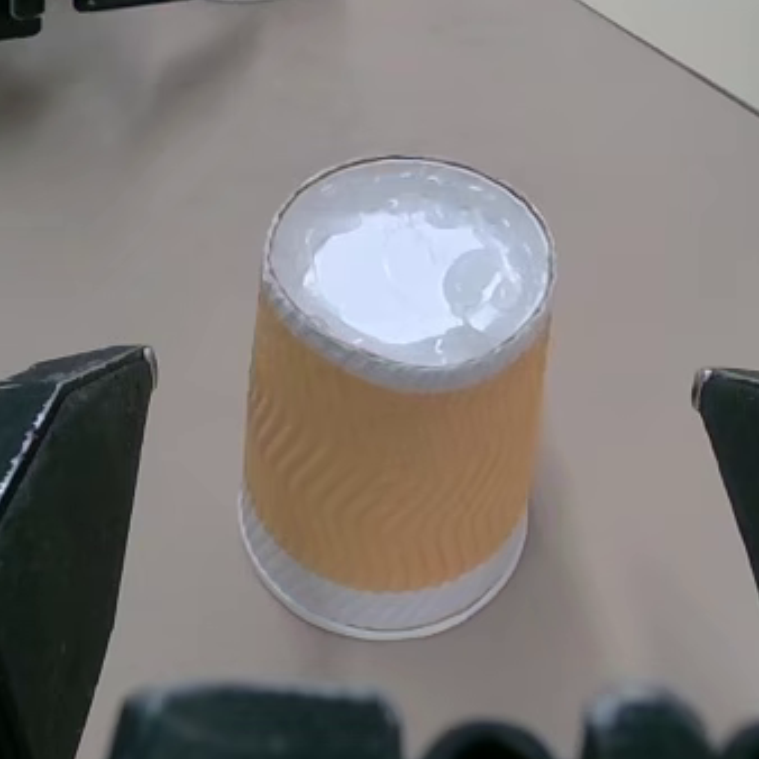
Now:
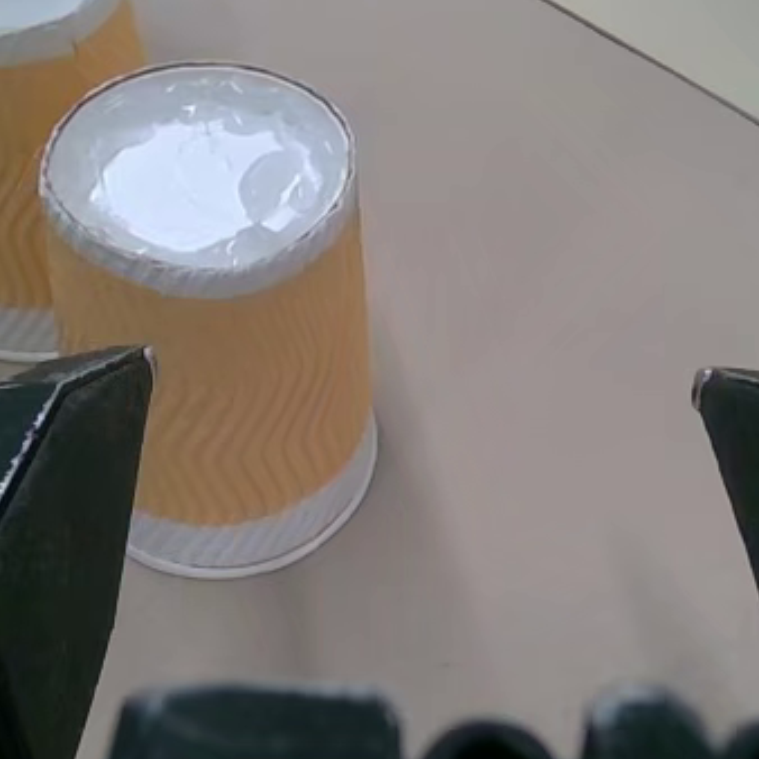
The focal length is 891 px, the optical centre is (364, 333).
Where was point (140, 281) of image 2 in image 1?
[353, 371]
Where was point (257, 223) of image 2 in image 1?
[465, 322]
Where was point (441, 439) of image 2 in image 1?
[588, 519]
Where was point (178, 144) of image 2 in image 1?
[384, 234]
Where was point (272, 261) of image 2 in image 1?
[479, 362]
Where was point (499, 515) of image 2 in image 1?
[643, 602]
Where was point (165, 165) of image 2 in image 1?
[372, 255]
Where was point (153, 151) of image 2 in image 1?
[361, 240]
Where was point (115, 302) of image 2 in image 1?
[323, 383]
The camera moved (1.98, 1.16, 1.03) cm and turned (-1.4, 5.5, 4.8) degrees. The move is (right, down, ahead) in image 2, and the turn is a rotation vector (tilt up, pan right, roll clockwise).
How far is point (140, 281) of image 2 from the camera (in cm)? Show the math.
Same point in image 1: (353, 371)
Lens distortion: small
Corrected for the turn = (353, 371) rotated by (1.4, -5.5, -4.8) degrees = (270, 354)
Disparity in x = 270 - 140 = 130 px
Pixels from centre = 270 - 364 = -94 px
Depth = (focal length * move right - pixels from centre * move ahead) / disparity = (891 * 1.98 - (-94) * 1.03) / 130 = (1764.18 - (-96.82)) / 130 = 1861 / 130 = 14.3 cm
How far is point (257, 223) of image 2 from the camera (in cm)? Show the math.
Same point in image 1: (465, 322)
Lens distortion: small
Corrected for the turn = (465, 322) rotated by (1.4, -5.5, -4.8) degrees = (377, 296)
Disparity in x = 377 - 257 = 120 px
Pixels from centre = 377 - 364 = 13 px
Depth = (focal length * move right - pixels from centre * move ahead) / disparity = (891 * 1.98 - 13 * 1.03) / 120 = (1764.18 - 13.39) / 120 = 1750.79 / 120 = 14.6 cm
